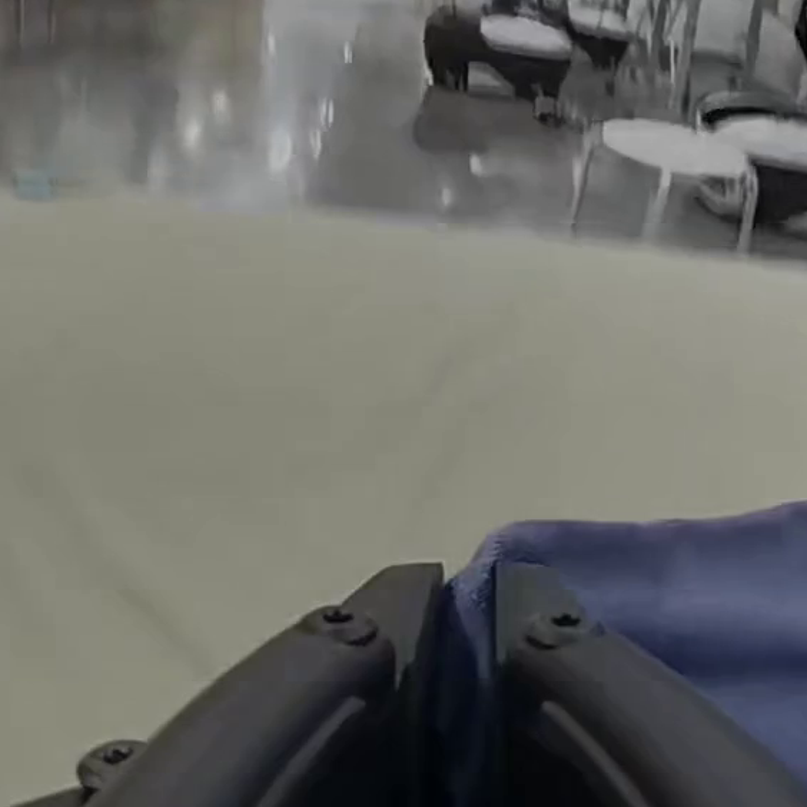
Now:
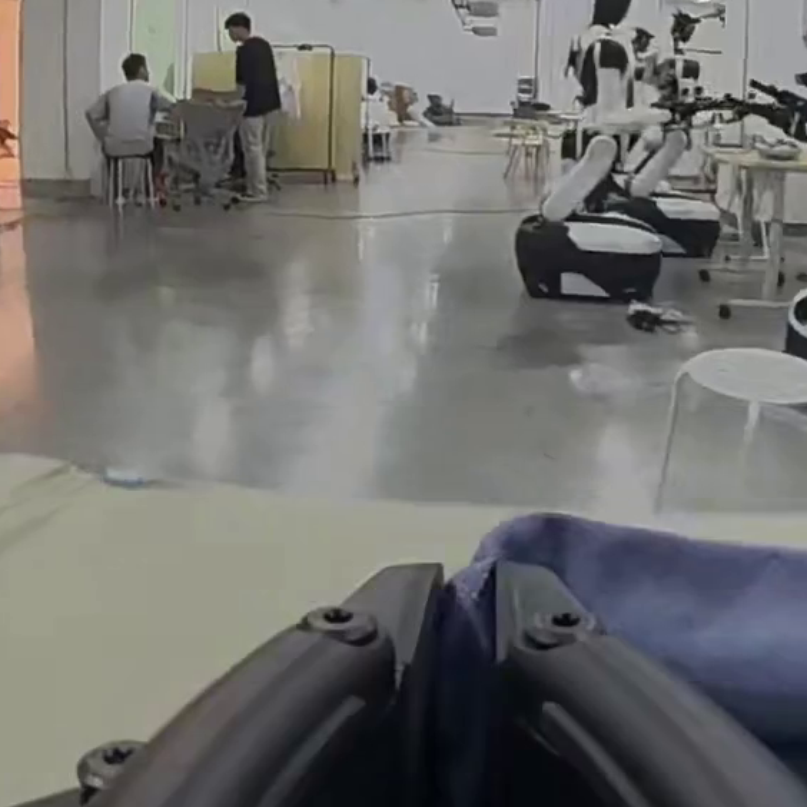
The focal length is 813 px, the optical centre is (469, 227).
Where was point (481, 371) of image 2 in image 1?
[383, 150]
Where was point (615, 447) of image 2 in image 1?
[517, 229]
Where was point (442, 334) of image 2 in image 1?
[345, 116]
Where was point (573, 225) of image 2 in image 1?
[485, 18]
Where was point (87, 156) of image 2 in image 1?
out of view
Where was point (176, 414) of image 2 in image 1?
[76, 177]
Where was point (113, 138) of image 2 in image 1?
out of view
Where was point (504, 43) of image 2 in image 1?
out of view
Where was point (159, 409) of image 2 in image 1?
[58, 173]
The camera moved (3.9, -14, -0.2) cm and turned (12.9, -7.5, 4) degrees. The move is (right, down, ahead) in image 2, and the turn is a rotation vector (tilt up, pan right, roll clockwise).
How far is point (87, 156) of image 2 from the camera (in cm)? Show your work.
Match in image 1: out of view, so can't triangulate
Depth ≈ 670.5 cm
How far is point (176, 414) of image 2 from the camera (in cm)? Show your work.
Match in image 1: (76, 177)
Lens distortion: too large to triangulate
Depth ≈ 248.6 cm
